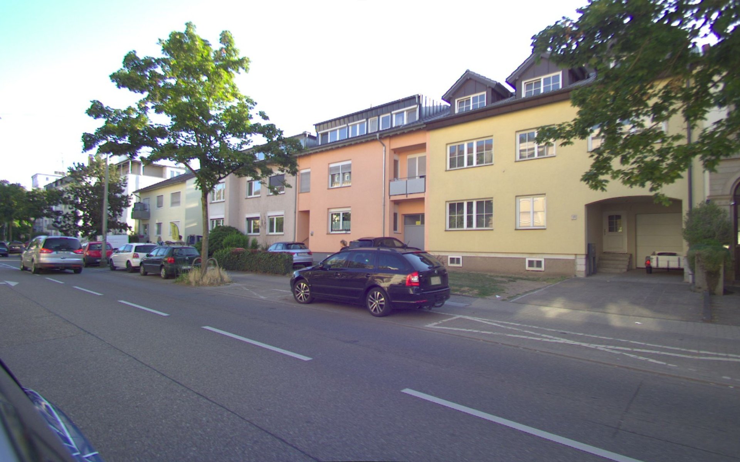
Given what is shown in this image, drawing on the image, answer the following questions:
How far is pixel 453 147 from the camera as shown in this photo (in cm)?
2019

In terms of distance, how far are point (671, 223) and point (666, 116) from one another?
15.4 metres

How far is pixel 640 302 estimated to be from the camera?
9.84 meters

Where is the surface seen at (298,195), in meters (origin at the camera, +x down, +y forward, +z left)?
(-2.49, 28.33, 4.86)

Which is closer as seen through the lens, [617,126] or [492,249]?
[617,126]

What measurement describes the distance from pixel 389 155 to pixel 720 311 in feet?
54.7

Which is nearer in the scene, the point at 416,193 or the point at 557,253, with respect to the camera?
the point at 557,253

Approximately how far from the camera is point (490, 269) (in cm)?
1851

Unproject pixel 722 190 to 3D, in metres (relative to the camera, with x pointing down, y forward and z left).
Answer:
(-1.32, 13.18, -12.27)

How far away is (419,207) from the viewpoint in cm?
2255

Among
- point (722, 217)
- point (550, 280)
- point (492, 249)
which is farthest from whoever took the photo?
point (492, 249)

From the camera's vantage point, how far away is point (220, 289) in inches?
502

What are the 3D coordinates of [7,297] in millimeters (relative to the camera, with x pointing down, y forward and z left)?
(1675, 9850, 9132)

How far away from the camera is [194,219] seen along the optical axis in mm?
41426

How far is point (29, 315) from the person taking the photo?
738cm

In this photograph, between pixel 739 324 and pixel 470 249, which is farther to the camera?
pixel 470 249

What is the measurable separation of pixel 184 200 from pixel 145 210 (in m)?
10.4

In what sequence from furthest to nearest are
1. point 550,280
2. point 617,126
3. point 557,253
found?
point 557,253 > point 550,280 > point 617,126

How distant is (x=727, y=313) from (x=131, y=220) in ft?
195

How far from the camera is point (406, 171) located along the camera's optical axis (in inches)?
916

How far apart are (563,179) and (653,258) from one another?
4.75m

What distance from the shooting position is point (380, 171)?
75.8 ft

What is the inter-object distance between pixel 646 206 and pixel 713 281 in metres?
8.82
